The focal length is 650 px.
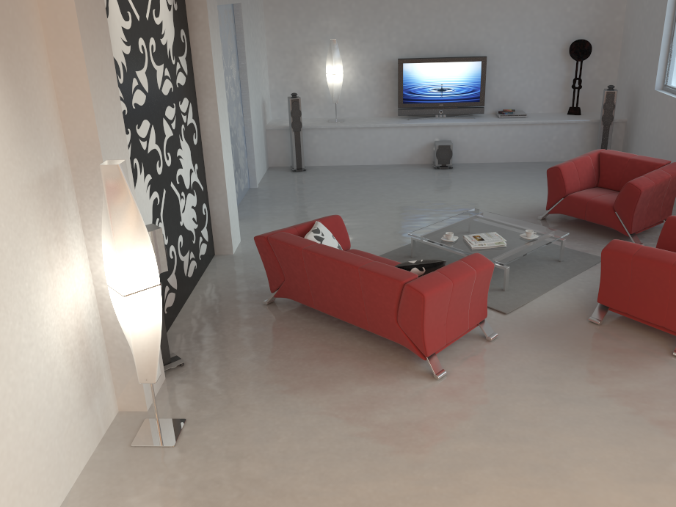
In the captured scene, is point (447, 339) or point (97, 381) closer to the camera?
point (97, 381)

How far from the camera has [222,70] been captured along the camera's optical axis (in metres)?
6.64

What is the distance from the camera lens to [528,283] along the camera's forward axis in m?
6.04

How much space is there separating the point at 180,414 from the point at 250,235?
3405 millimetres

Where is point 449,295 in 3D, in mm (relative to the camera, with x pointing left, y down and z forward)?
(-793, 297, 4614)

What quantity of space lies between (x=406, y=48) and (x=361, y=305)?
21.2 ft

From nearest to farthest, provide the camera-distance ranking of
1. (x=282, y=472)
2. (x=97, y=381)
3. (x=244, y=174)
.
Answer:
(x=282, y=472) → (x=97, y=381) → (x=244, y=174)

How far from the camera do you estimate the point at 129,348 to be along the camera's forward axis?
424 centimetres

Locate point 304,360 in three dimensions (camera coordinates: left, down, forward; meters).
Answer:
(0.25, 0.81, 4.95)

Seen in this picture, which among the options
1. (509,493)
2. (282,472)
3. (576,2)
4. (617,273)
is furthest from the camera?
(576,2)

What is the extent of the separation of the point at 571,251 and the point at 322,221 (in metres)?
2.73

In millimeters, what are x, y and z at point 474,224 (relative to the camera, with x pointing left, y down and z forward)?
(-1422, -306, 6763)

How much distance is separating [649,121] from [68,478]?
8.44 meters

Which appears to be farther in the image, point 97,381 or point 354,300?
point 354,300

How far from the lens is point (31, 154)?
11.1ft

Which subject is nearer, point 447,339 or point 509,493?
point 509,493

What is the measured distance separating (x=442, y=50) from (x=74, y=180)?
762 cm

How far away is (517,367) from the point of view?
475 centimetres

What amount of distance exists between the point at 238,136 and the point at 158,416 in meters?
5.02

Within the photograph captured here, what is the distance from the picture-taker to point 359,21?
33.1 ft

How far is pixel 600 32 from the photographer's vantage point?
994 centimetres

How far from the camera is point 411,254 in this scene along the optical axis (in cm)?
670

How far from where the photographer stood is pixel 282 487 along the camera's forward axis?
3689 mm
